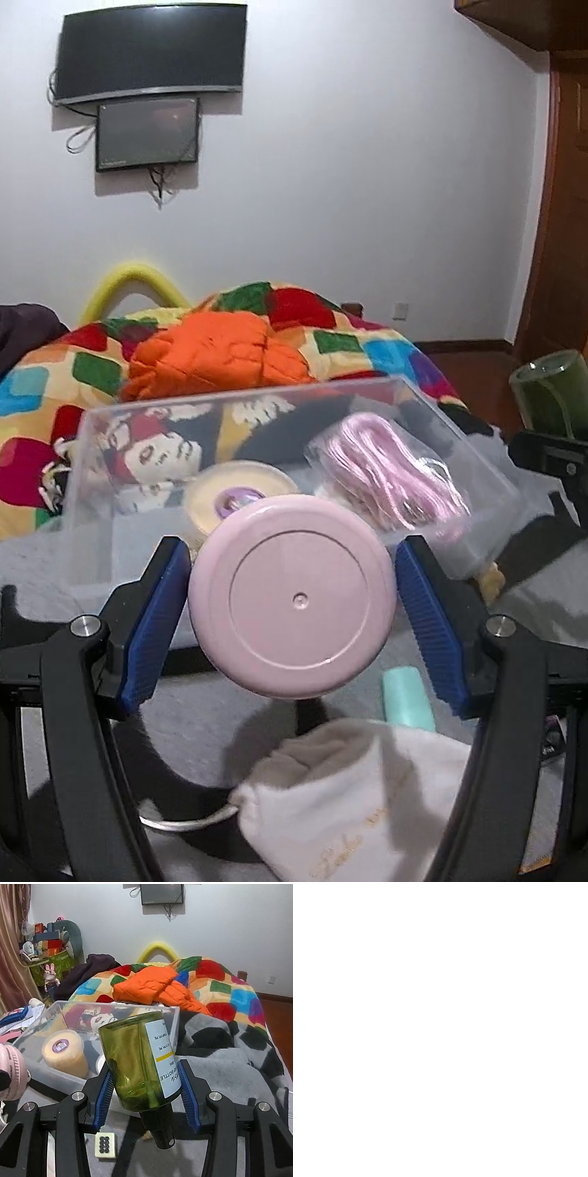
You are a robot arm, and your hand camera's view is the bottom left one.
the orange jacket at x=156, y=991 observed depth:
18.5 inches.
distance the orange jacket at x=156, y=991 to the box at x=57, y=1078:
14.0 inches.
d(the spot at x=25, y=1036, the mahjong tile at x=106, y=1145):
8.9 inches.
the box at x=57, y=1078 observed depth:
7.7 inches.
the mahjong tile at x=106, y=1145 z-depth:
6.4 inches.
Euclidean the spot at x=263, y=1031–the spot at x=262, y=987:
61.0 inches.
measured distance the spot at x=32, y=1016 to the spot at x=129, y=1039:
34.8 inches.
